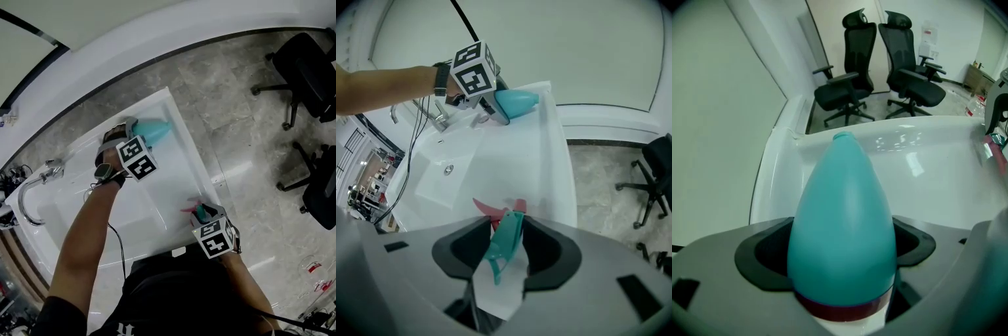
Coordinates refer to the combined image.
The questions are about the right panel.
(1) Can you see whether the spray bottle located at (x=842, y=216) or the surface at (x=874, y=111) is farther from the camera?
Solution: The surface at (x=874, y=111) is farther.
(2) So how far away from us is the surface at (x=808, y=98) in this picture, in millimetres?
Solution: 1375 millimetres from the camera.
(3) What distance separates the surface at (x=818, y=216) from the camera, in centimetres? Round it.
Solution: Estimated at 7 centimetres.
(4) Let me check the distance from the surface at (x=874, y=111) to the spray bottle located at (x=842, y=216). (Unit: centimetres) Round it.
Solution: About 160 centimetres apart.
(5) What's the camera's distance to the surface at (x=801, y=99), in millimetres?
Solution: It's about 1126 millimetres away.
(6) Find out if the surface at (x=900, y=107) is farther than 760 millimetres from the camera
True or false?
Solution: True
